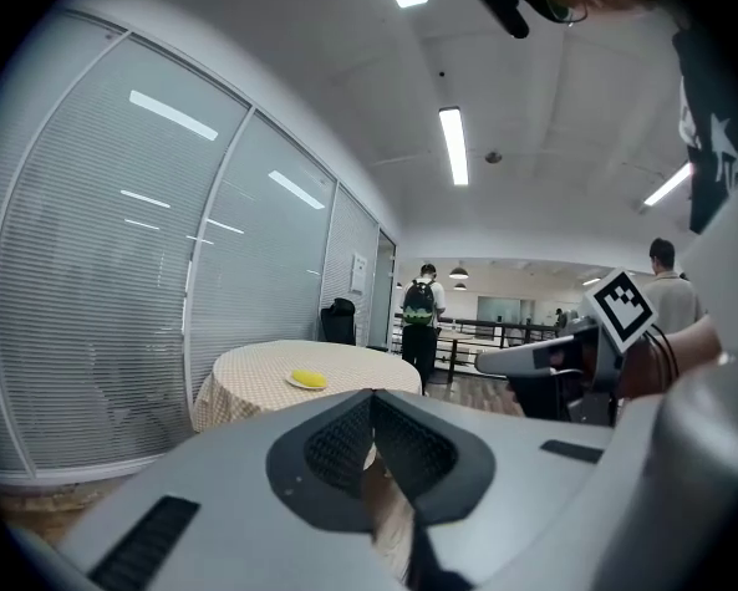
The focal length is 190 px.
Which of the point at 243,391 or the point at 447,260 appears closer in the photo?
the point at 243,391

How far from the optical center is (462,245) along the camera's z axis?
315.9 cm

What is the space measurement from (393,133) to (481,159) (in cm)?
139.6

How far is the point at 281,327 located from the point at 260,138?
4.690 feet

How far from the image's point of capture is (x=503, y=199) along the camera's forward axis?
284.8 cm

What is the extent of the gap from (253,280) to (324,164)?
4.287 ft

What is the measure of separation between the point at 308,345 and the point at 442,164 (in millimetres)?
3236

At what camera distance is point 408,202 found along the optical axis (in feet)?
12.009

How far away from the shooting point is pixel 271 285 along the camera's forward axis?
4.178ft

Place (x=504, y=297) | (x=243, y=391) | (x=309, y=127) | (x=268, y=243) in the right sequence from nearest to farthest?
(x=243, y=391) → (x=268, y=243) → (x=309, y=127) → (x=504, y=297)

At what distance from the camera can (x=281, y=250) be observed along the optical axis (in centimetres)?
132.8

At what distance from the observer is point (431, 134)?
2.056 meters

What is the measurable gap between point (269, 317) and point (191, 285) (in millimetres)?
580

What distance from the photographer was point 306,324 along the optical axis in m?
1.618

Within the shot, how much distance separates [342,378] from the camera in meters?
0.726

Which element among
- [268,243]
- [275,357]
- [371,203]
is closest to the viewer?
[275,357]

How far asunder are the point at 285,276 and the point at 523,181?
3985mm

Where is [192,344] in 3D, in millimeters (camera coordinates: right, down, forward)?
(-968, 263, 782)

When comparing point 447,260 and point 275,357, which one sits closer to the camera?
point 275,357

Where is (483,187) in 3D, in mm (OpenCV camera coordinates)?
(2161, -2051, 2970)

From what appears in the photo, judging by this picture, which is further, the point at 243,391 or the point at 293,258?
the point at 293,258

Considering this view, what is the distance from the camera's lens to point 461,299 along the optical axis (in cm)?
404.8

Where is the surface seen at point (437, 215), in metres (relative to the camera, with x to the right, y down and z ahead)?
(1.329, -1.551, 3.394)
